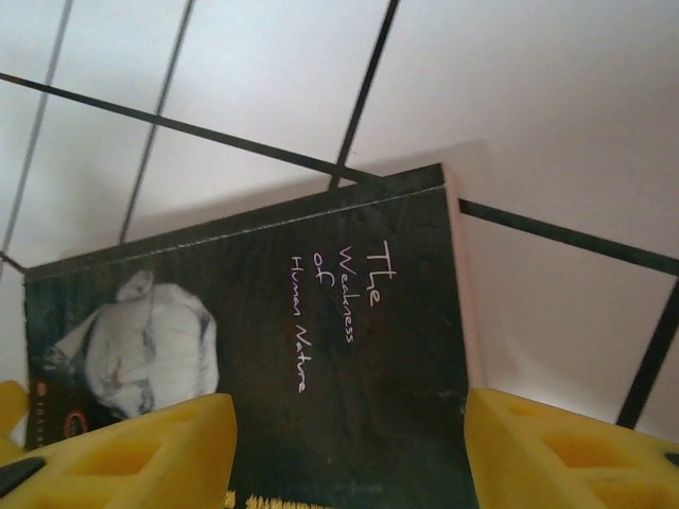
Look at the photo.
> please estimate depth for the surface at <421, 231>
roughly 112 mm
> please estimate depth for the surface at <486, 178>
roughly 119 mm
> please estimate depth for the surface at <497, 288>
roughly 115 mm
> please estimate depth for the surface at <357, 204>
roughly 120 mm
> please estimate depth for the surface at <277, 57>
roughly 158 mm
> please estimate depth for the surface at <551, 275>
roughly 109 mm
